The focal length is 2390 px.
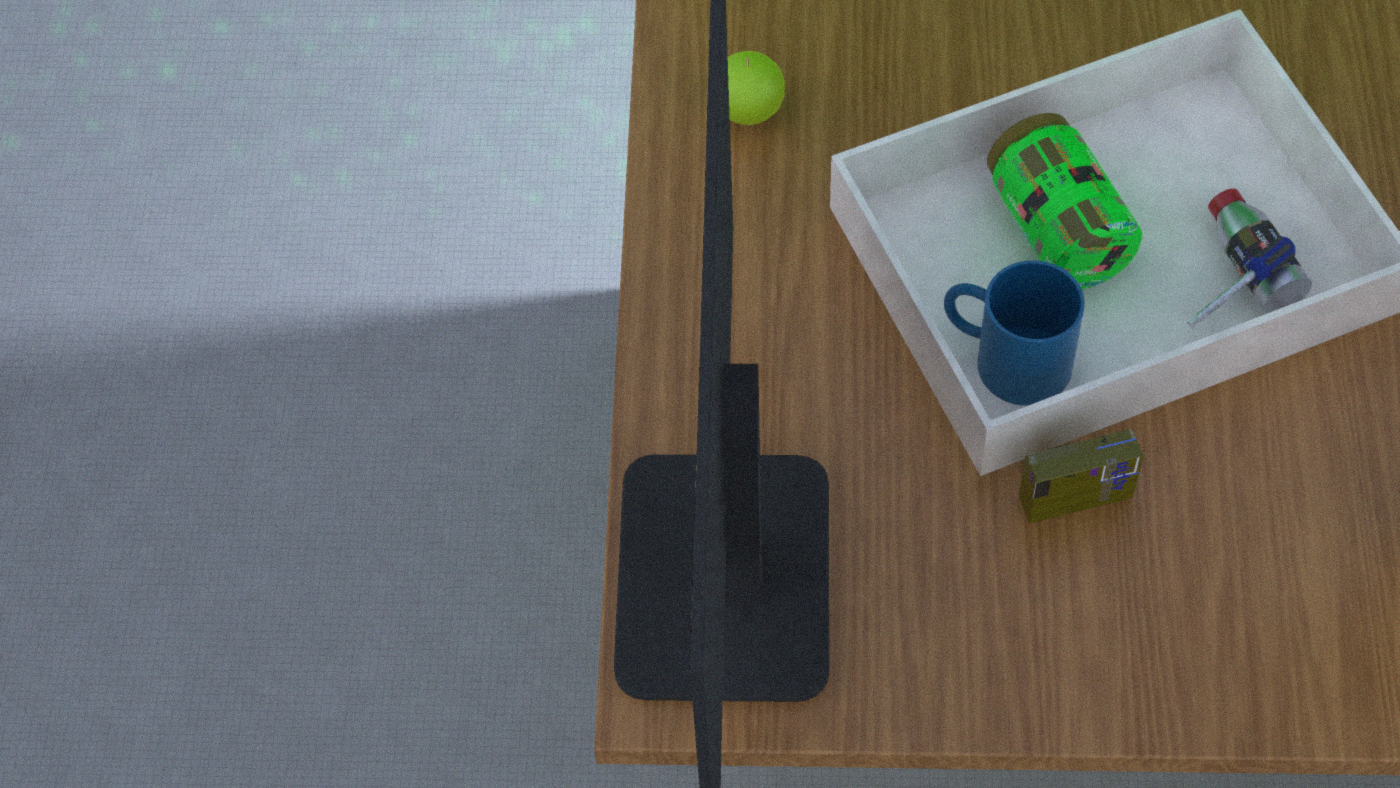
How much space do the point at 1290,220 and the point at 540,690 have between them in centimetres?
102.7

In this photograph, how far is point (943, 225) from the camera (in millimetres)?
2104

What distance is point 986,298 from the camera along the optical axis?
194.5 cm

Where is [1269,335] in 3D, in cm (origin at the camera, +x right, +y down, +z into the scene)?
(47.2, -4.8, 197.9)

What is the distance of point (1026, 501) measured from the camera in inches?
76.34

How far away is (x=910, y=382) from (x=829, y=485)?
0.400 ft

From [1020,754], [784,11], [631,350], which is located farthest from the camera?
[784,11]

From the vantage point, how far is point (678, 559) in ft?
6.334

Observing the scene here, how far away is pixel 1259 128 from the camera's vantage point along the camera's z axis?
2.150 metres

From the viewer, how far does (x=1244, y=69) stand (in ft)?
7.052

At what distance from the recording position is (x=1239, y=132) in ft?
7.047

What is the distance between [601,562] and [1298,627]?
1044 mm

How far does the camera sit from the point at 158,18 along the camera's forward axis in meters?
3.209

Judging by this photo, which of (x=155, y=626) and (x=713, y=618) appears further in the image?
(x=155, y=626)

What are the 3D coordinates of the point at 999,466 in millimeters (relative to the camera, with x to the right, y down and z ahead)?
(247, 60, 1974)

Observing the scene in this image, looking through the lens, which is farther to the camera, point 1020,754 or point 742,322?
point 742,322

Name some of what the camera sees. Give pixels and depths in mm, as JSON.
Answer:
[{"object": "screwdriver", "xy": [1256, 270], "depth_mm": 2001}]

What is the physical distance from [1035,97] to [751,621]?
0.547 m
